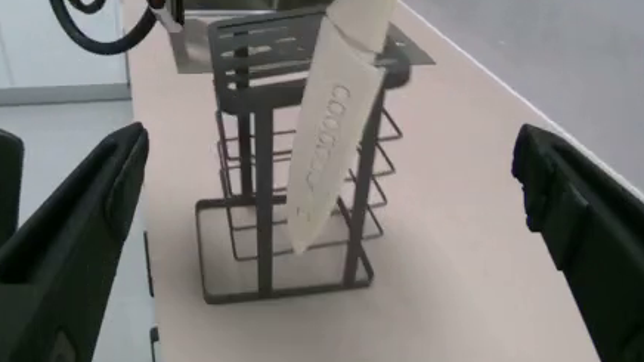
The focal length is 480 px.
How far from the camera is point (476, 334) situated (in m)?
0.38

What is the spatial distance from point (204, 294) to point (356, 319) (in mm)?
120

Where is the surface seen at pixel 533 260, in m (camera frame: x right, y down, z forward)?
(0.185, 0.069, 0.435)

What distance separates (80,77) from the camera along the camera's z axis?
169.4 cm

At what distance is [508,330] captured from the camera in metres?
0.38

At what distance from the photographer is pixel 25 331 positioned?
0.07 m

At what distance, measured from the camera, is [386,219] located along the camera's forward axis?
0.46 meters

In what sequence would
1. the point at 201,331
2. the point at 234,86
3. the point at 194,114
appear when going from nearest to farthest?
the point at 234,86 < the point at 201,331 < the point at 194,114

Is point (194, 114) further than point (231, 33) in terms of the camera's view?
Yes

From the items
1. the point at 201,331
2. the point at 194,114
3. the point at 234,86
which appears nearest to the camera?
the point at 234,86

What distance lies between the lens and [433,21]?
79.4 cm

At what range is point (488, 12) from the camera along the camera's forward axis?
824 mm

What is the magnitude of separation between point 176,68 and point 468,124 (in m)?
0.38

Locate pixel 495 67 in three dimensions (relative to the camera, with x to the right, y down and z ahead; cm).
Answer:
(25.1, -16.6, 70.1)

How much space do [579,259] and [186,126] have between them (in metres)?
0.50

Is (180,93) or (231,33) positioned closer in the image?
(231,33)

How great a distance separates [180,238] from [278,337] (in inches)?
5.07

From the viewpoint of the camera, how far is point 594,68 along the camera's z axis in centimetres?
66.8

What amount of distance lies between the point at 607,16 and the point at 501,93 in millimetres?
176

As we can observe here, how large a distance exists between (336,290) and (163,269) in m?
0.14

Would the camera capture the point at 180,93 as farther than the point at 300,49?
Yes

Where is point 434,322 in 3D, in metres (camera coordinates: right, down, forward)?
(0.086, 0.109, 0.383)

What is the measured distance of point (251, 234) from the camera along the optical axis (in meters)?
0.43
